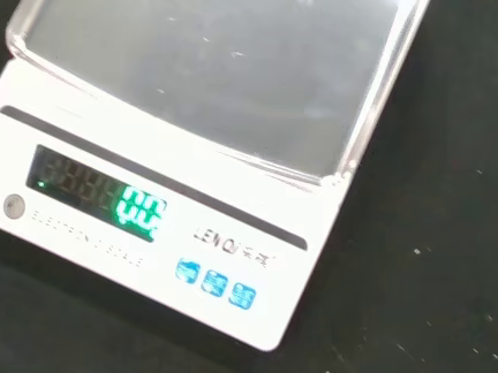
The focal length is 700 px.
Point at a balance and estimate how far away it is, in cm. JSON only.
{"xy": [196, 147], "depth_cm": 36.4}
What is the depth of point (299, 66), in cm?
36.3
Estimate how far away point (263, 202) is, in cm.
36.3
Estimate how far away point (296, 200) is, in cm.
36.2
